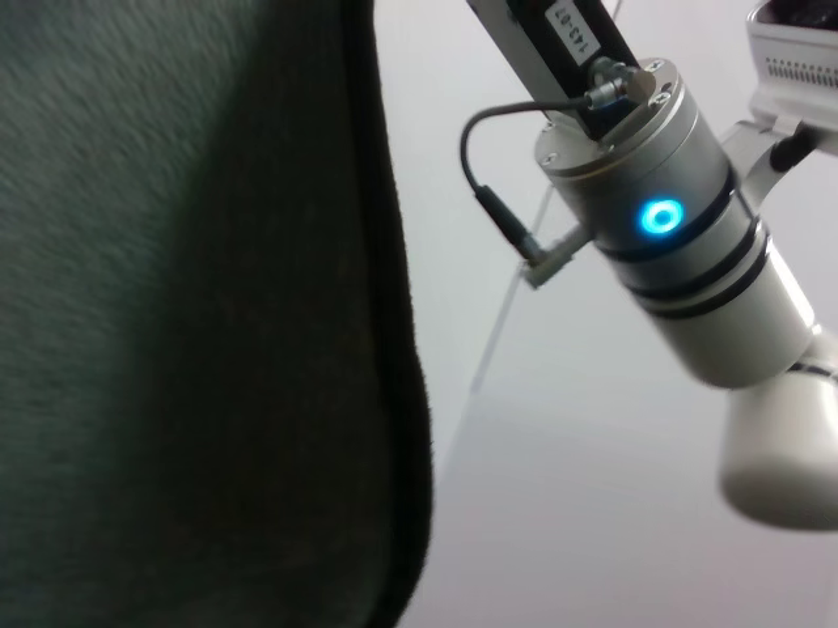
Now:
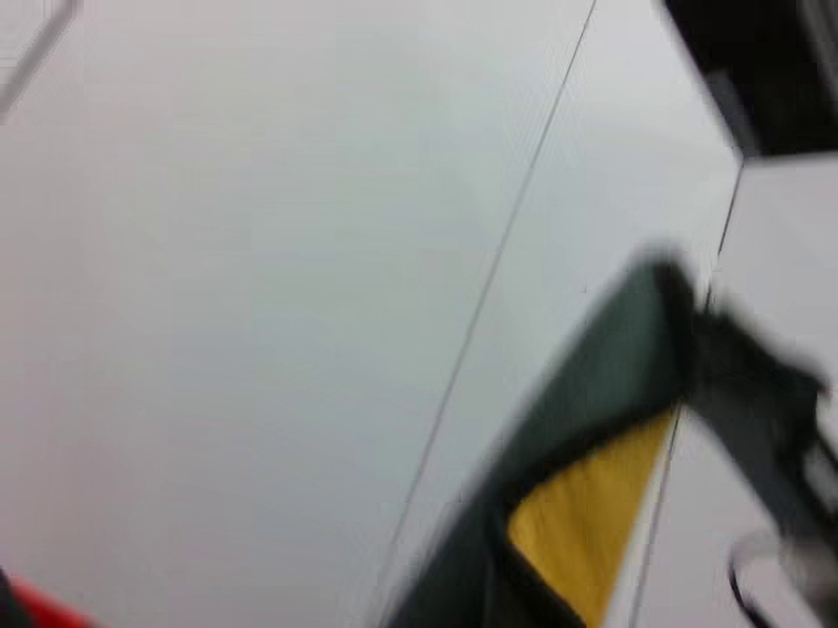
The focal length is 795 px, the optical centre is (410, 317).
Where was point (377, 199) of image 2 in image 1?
out of view
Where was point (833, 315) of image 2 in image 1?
[708, 92]
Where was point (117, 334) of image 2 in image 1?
out of view
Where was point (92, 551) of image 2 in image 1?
out of view
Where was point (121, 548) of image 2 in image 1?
out of view
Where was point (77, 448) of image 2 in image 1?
out of view
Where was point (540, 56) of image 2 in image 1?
out of view
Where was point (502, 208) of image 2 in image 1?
out of view
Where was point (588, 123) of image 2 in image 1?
out of view
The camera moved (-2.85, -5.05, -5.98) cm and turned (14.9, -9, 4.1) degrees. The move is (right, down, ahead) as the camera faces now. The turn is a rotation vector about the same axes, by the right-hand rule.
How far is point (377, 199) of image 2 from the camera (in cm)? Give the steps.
Match in image 1: out of view, so can't triangulate
Estimated depth ≈ 63.1 cm
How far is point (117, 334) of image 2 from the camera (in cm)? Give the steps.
Match in image 1: out of view, so can't triangulate
Estimated depth ≈ 46.7 cm
